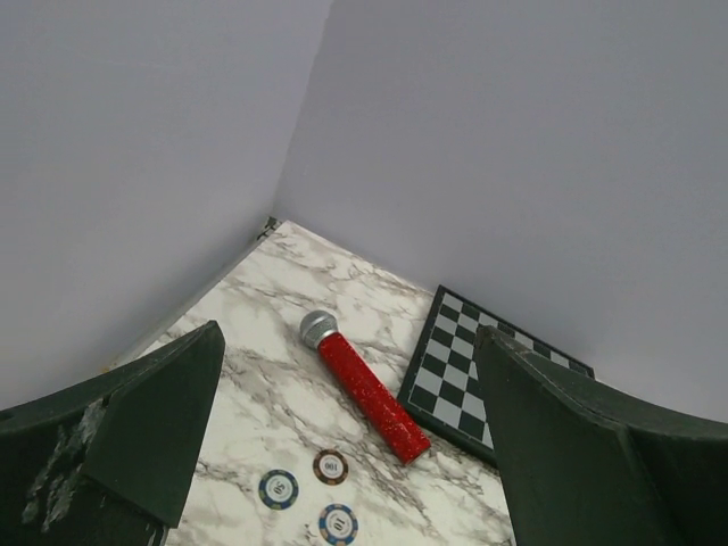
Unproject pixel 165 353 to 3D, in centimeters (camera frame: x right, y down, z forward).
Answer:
(-5.2, 1.9, 11.3)

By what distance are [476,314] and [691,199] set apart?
0.363 m

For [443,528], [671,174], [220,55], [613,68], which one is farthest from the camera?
[671,174]

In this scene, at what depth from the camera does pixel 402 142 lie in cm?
71.9

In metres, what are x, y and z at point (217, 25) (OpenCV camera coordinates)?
(-0.141, -0.239, 0.417)

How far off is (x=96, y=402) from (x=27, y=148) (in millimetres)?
289

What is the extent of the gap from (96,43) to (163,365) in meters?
0.297

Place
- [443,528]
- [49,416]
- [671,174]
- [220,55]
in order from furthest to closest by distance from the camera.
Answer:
[671,174]
[443,528]
[220,55]
[49,416]

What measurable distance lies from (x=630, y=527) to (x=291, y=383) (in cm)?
50.7

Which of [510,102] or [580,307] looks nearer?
[510,102]

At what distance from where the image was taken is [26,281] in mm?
341

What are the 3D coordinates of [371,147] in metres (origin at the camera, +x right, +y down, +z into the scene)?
(0.007, -0.217, 0.737)

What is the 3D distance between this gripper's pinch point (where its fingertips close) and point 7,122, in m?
0.267

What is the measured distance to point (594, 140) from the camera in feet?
2.106

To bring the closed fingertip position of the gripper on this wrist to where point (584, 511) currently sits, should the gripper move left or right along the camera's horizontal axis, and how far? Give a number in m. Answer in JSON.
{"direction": "right", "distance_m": 0.044}

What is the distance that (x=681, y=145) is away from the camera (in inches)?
24.23

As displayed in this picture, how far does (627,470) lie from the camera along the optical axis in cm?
6.3

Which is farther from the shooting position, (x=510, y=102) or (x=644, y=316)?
(x=644, y=316)

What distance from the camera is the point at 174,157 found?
0.453 m

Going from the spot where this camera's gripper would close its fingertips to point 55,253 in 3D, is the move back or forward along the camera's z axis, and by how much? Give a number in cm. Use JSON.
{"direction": "forward", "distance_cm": 20.6}

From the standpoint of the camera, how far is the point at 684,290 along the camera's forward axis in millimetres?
710

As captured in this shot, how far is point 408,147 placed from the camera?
0.720 m

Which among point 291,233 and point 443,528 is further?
point 291,233

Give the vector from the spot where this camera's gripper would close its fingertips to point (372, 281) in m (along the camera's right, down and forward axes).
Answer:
(0.016, -0.013, 0.635)

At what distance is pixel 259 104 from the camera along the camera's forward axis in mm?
582

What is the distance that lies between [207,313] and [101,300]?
14.9 centimetres

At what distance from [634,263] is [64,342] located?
780mm
